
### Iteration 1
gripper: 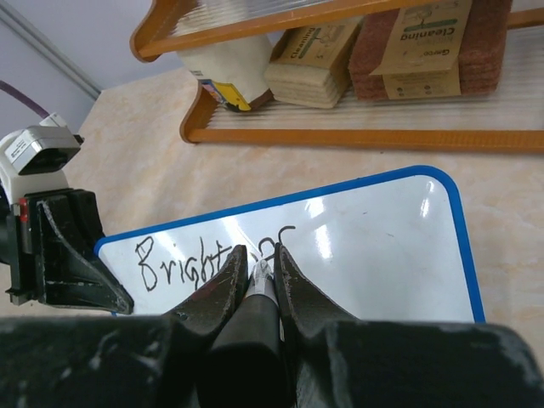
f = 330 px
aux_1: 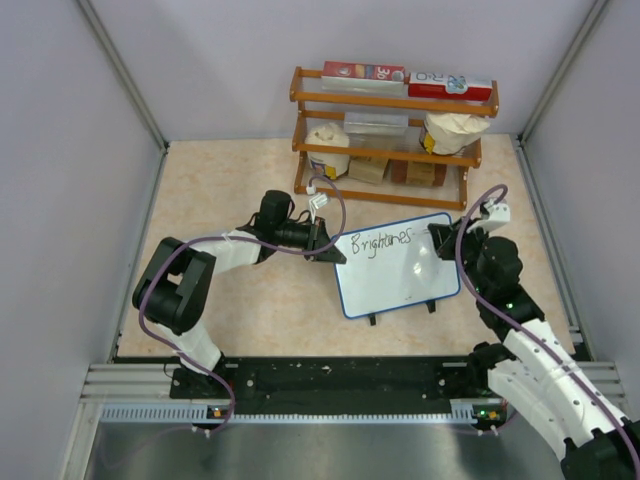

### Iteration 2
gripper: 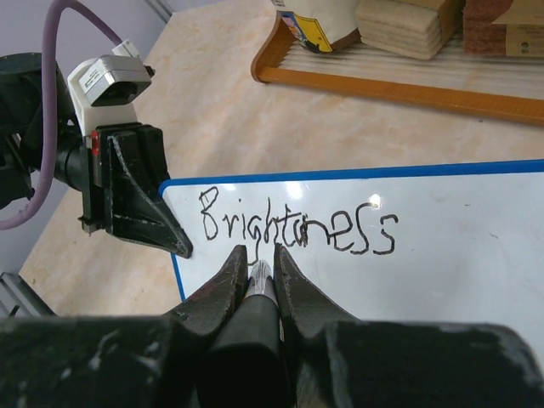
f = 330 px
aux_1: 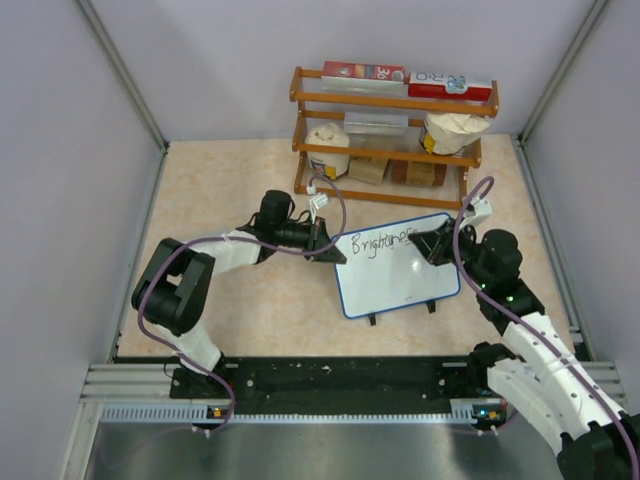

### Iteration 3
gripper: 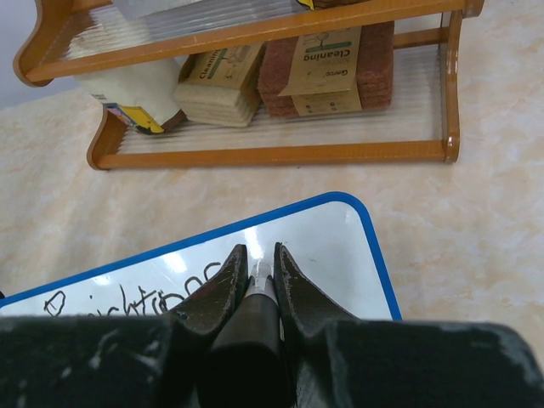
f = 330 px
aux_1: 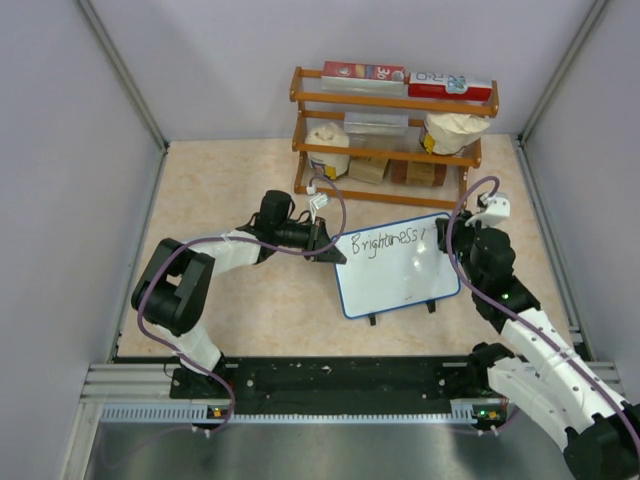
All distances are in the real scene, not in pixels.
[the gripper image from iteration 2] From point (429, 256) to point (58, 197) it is 782 mm.
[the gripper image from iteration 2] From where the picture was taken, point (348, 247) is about 218 mm away.
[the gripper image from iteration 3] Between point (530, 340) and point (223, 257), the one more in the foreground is point (223, 257).
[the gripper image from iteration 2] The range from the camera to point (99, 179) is 288 mm.
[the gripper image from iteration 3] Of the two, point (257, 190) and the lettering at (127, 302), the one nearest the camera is the lettering at (127, 302).
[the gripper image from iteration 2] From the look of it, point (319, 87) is 438 mm from the camera.
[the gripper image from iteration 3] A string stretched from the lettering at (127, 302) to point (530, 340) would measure 312 mm.
